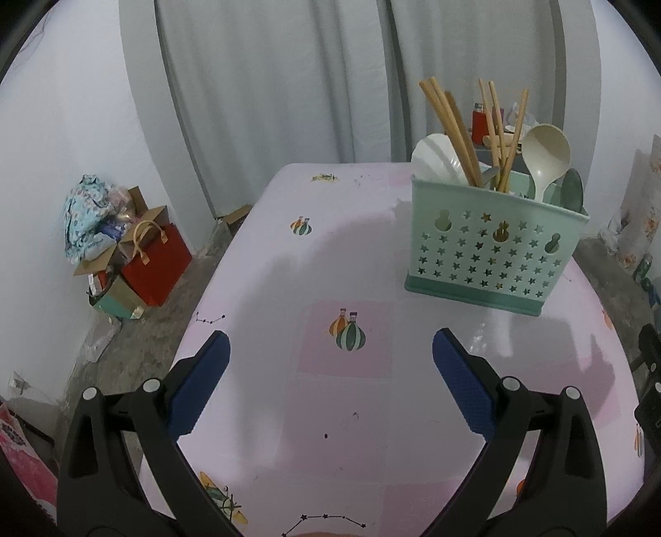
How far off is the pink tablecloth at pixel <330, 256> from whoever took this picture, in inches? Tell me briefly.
Measured from the camera, the pink tablecloth at pixel <330, 256> is 14.4in away.

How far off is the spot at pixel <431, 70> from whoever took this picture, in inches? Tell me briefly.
Measured from the camera, the spot at pixel <431, 70> is 32.6in away.

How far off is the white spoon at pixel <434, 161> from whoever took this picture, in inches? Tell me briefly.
Measured from the camera, the white spoon at pixel <434, 161> is 9.3in away.

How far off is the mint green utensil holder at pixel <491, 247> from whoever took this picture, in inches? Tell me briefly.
Measured from the camera, the mint green utensil holder at pixel <491, 247> is 8.3in away.

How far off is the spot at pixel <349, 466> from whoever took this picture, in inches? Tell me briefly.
Measured from the camera, the spot at pixel <349, 466> is 6.4in away.

